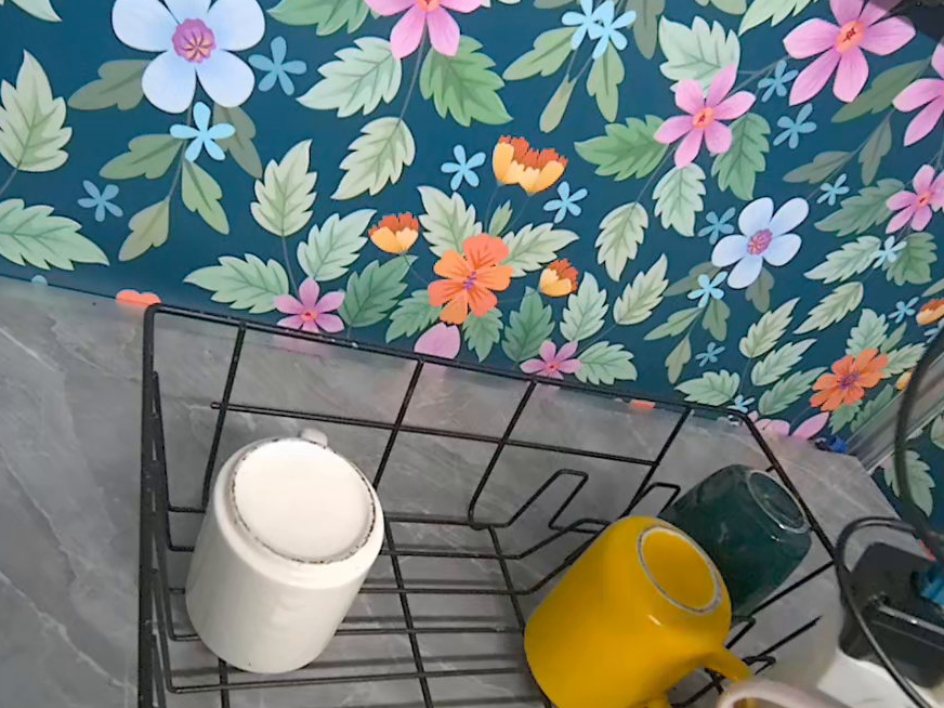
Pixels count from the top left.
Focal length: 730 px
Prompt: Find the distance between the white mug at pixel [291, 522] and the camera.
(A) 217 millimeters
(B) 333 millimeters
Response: B

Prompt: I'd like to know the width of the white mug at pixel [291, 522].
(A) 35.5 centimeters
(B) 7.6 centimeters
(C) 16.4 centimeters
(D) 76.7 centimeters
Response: B

